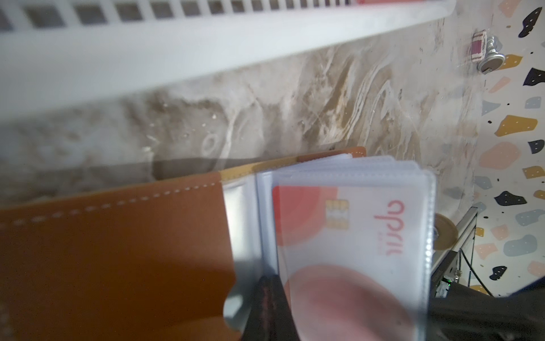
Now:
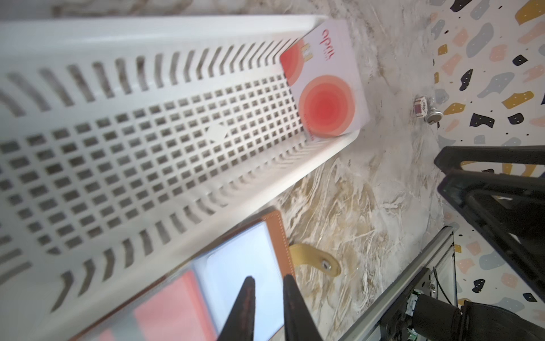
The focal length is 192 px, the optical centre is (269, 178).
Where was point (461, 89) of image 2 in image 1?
[520, 35]
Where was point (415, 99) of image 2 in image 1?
[474, 33]
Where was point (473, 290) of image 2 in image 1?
[491, 277]
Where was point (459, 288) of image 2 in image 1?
[473, 274]
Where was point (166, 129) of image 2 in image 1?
out of view
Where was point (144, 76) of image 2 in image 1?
out of view
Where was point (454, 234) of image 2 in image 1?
[477, 216]
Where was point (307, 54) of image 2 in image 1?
out of view
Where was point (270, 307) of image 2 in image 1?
hidden
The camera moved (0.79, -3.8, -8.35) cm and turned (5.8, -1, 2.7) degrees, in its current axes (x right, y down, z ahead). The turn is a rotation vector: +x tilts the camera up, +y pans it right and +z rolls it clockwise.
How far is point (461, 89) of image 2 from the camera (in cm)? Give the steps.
In image 1: (520, 35)
Lens distortion: small, but non-square pixels can throw off triangulation
Estimated depth ≈ 48.3 cm
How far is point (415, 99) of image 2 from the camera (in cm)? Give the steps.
In image 1: (474, 33)
Lens distortion: small, but non-square pixels can throw off triangulation
Estimated depth ≈ 38.9 cm
